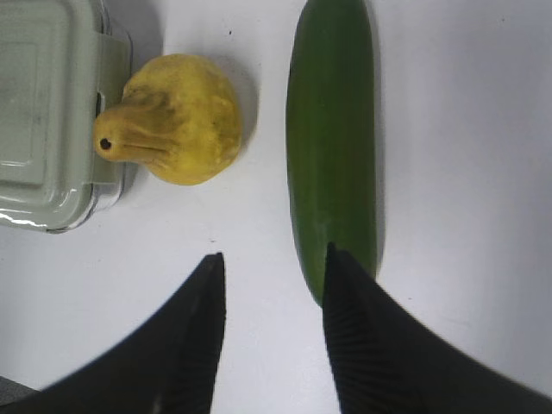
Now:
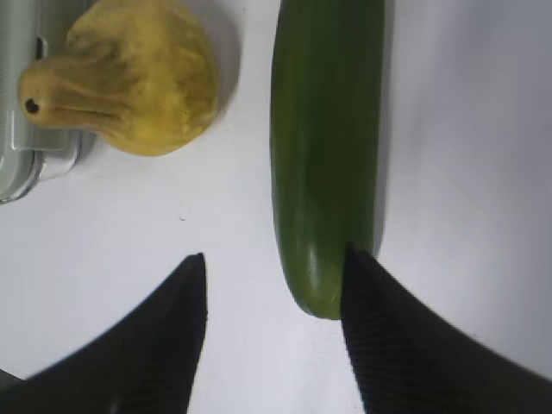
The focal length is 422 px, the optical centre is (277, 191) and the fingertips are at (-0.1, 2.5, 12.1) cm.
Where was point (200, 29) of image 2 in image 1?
[227, 82]
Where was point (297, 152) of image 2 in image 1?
[312, 171]
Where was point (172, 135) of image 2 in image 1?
[207, 166]
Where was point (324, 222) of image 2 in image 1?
[336, 229]
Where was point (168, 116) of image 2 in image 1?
[205, 150]
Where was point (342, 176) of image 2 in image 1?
[349, 190]
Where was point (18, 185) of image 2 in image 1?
[78, 214]
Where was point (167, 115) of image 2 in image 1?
[205, 149]
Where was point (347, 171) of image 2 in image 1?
[352, 185]
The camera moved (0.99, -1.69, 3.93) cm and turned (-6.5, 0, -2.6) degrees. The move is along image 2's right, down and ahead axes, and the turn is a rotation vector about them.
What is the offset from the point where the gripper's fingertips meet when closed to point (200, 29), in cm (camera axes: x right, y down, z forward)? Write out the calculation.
In image 1: (227, 82)
Lens distortion: small
Without the rotation = (227, 82) rotated by (6.5, 0, 2.6) degrees = (231, 27)
Parallax in x = 231 - 200 = 31 px
Pixels from centre = 231 - 277 = -46 px
Depth = (focal length · move right - pixels from centre · move ahead) / parallax = (422 · 0.99 - (-46) · 3.93) / 31 = (417.78 - (-180.78)) / 31 = 598.56 / 31 = 19.3 cm
Right of the camera = (x - centre x) · depth / focal length = (200 - 277) · 19.3 / 422 = -3.5 cm
Down from the camera = (y - centre y) · depth / focal length = (29 - 191) · 19.3 / 422 = -7.4 cm
From the fingertips = (right, down, depth) - fingertips = (-3.5, -7.4, 19.3) - (-0.1, 2.5, 12.1) = (-3.4, -9.9, 7.2) cm
Between the fingers? no
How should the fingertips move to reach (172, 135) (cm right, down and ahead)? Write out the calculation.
In image 1: (207, 166)
Lens distortion: small
Without the rotation = (207, 166) rotated by (6.5, 0, 2.6) degrees = (208, 114)
Parallax in x = 208 - 172 = 36 px
Pixels from centre = 208 - 277 = -69 px
Depth = (focal length · move right - pixels from centre · move ahead) / parallax = (422 · 0.99 - (-69) · 3.93) / 36 = (417.78 - (-271.17)) / 36 = 688.95 / 36 = 19.1 cm
Right of the camera = (x - centre x) · depth / focal length = (172 - 277) · 19.1 / 422 = -4.8 cm
Down from the camera = (y - centre y) · depth / focal length = (135 - 191) · 19.1 / 422 = -2.5 cm
From the fingertips = (right, down, depth) - fingertips = (-4.8, -2.5, 19.1) - (-0.1, 2.5, 12.1) = (-4.7, -5.0, 7.0) cm
Between the fingers? no
